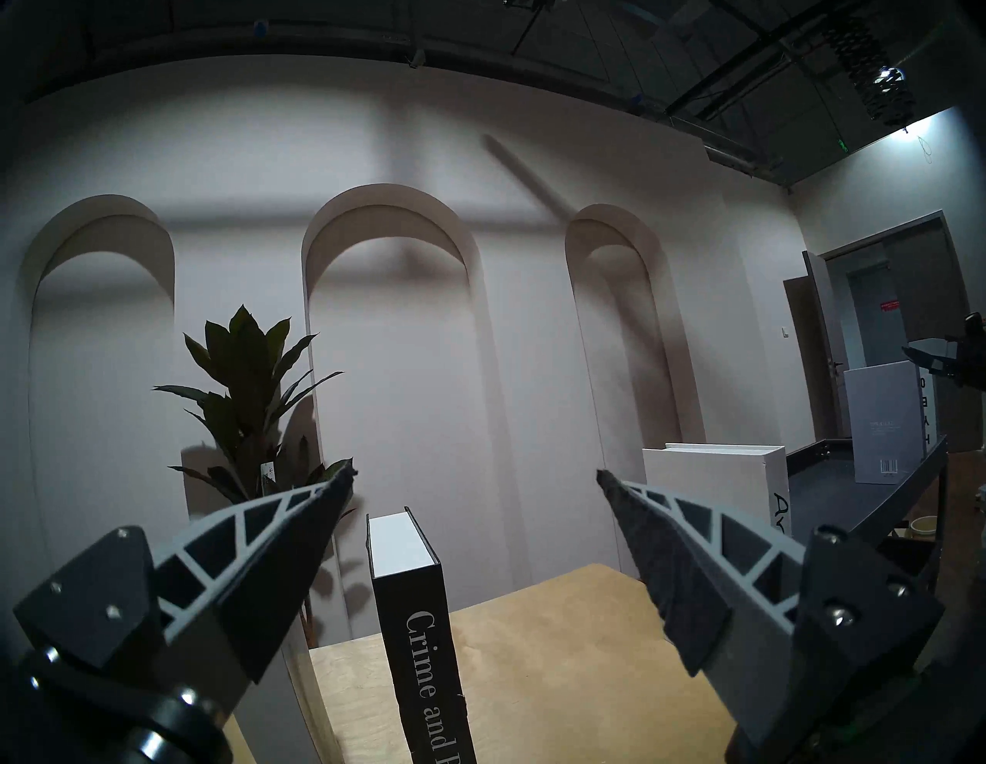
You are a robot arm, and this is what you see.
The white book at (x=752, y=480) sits 0.334 m from the camera.
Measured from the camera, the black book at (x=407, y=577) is 0.204 m away.
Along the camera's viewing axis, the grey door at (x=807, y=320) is 3.200 m out.
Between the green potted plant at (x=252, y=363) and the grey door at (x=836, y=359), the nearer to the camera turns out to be the green potted plant.
